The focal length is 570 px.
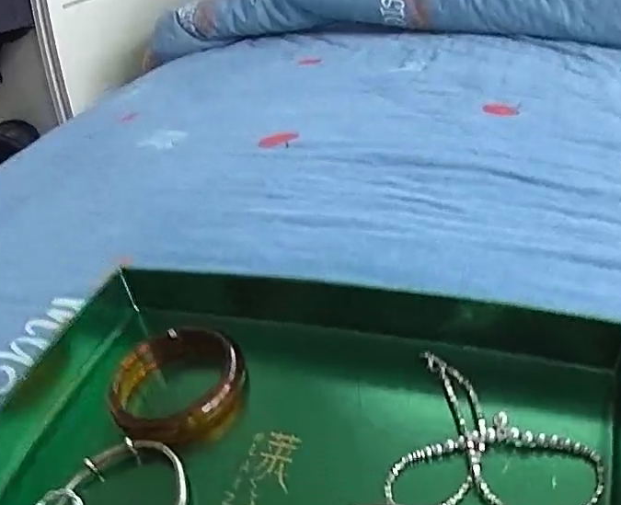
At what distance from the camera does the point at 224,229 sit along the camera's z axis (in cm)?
44.2

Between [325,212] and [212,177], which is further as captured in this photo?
[212,177]

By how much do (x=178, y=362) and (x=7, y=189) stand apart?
0.596 meters

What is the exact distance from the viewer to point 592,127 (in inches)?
22.44

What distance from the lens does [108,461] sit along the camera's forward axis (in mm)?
249

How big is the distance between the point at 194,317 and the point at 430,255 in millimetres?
155

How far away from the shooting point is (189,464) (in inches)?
9.58

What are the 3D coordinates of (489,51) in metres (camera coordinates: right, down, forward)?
(0.285, -0.364, 0.913)

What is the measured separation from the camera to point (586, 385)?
238 millimetres

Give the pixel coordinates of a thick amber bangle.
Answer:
(178, 386)

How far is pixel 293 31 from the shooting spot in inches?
50.53

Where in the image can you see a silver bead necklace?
(498, 469)

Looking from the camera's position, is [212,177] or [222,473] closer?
[222,473]

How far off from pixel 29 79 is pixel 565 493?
1.691 m

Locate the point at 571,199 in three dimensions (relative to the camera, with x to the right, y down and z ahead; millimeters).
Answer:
(205, -51, 422)

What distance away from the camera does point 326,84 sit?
0.806 m

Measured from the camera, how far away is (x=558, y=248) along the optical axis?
0.359 metres

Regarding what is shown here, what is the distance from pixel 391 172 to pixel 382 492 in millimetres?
328

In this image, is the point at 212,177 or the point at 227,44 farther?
the point at 227,44
